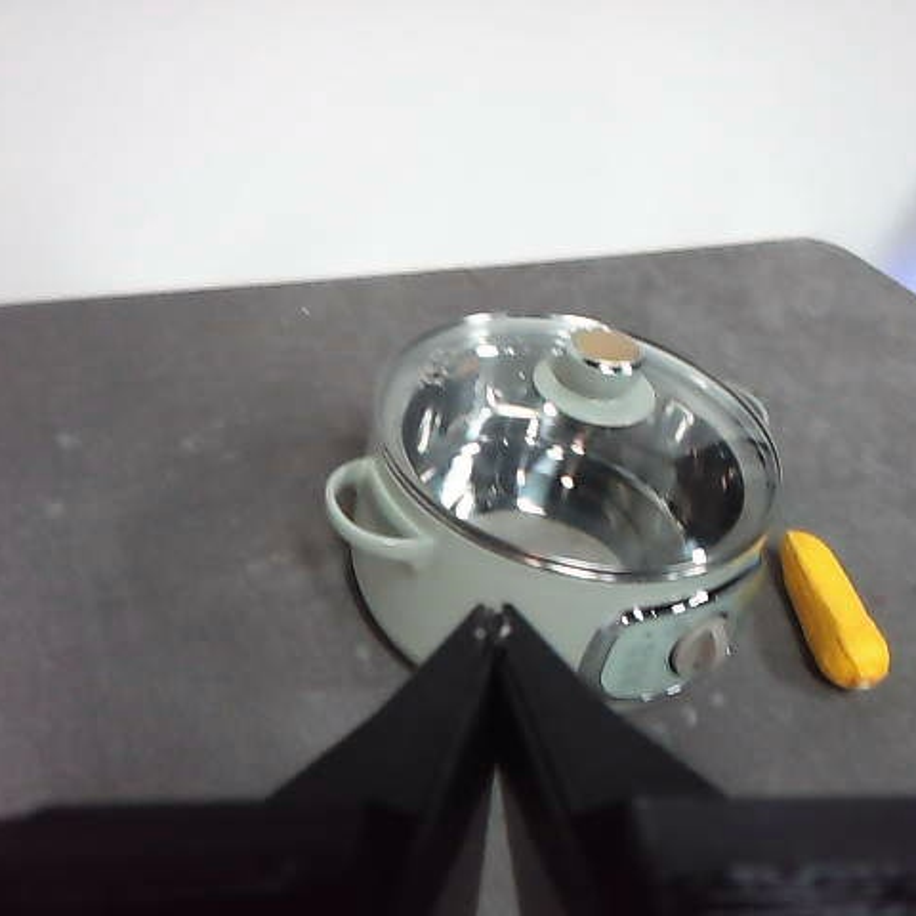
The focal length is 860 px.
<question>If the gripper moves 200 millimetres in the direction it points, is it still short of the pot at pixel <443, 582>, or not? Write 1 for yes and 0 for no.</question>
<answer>1</answer>
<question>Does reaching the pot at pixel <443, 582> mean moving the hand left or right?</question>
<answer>left</answer>
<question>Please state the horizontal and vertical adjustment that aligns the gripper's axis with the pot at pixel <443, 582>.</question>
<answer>left 25 millimetres / down 141 millimetres</answer>
